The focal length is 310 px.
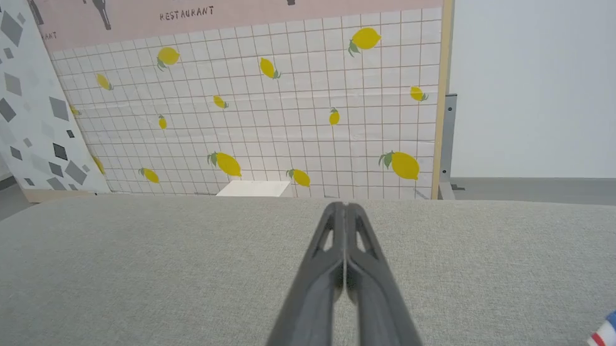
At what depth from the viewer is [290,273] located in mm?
315

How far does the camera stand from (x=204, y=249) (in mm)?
374

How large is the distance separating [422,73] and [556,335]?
698 millimetres

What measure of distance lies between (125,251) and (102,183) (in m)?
1.10

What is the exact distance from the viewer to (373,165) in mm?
930

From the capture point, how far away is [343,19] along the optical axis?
78.8cm

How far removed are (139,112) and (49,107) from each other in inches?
15.97

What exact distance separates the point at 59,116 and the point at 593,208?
157.3 centimetres

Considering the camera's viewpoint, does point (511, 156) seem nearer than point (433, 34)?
No

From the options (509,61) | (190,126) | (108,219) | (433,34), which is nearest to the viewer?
(108,219)

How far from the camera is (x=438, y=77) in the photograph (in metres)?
0.78

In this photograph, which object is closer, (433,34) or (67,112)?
(433,34)

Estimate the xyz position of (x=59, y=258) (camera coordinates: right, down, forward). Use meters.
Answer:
(-0.315, 0.109, 0.406)

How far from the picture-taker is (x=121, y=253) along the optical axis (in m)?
0.39

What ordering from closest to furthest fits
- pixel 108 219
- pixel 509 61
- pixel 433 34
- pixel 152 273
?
pixel 152 273 → pixel 108 219 → pixel 433 34 → pixel 509 61

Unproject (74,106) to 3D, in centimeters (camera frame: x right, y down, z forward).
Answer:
(-83.7, -24.2, 116.7)

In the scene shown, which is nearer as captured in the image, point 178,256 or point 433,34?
point 178,256

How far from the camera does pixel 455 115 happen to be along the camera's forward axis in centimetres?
96.6

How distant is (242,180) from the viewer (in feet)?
3.61

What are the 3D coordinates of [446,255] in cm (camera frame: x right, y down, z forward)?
(14.4, 8.6, 30.6)

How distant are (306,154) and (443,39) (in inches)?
19.47

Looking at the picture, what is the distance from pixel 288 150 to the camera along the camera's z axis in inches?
39.12

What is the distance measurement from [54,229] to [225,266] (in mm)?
333
